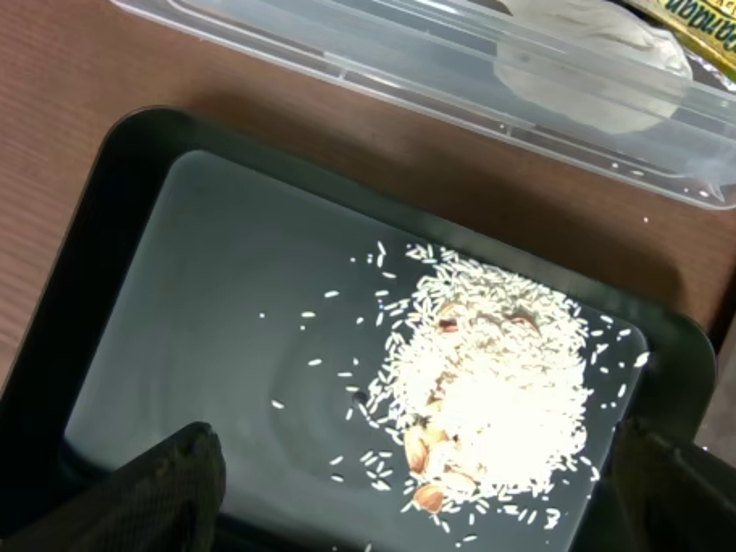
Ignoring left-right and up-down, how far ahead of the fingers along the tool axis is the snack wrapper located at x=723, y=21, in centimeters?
19.5 centimeters

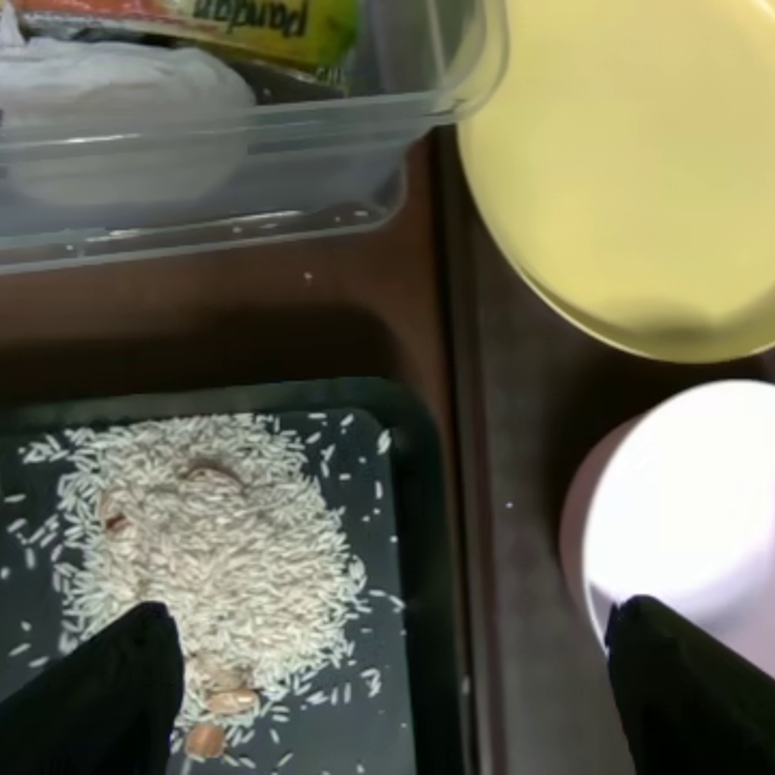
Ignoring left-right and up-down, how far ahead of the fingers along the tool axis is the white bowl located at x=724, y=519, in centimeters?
16.2 centimeters

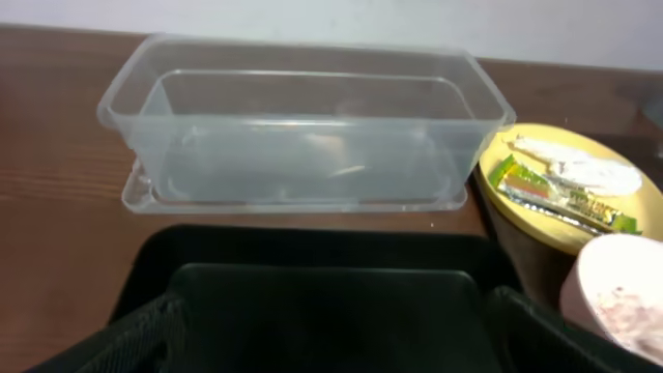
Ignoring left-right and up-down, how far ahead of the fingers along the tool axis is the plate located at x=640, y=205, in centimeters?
22.8 centimeters

